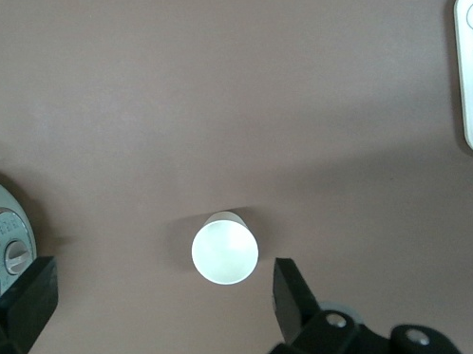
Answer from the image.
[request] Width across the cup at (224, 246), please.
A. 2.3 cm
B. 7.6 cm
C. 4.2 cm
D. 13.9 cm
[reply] B. 7.6 cm
